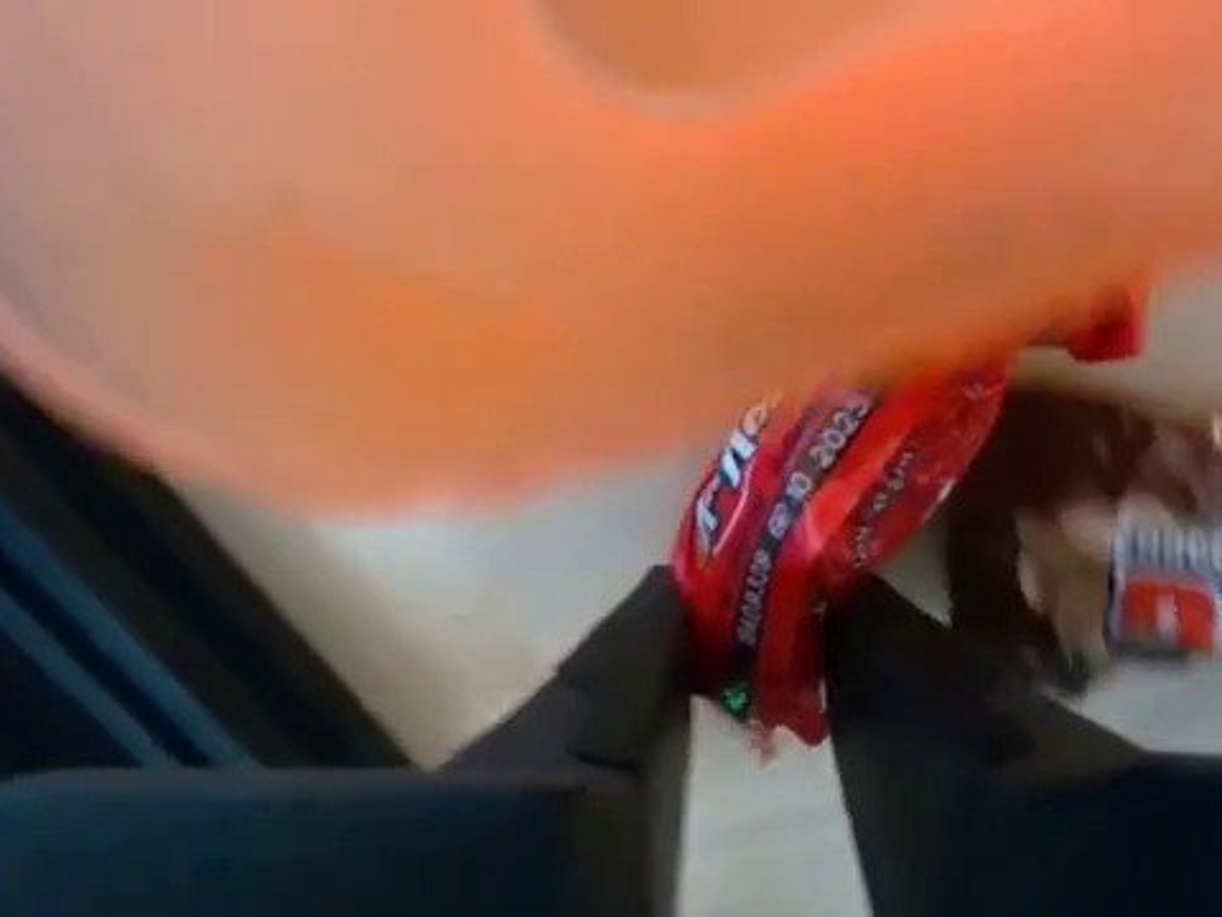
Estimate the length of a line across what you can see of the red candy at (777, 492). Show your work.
Real size ≈ 2.1 cm
Edge pixels: (714, 458), (893, 556)
Apparent size = √((893 - 714)² + (556 - 458)²) = 204 px
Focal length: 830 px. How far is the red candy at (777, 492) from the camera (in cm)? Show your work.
Distance from the camera = focal length · real size / apparent size = 830 · 2.1 / 204 = 8.5 cm
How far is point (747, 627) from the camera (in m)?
0.09
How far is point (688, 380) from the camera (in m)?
0.10
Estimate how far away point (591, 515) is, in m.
0.11
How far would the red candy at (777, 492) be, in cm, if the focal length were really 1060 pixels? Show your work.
Distance from the camera = focal length · real size / apparent size = 1060 · 2.1 / 204 = 10.9 cm
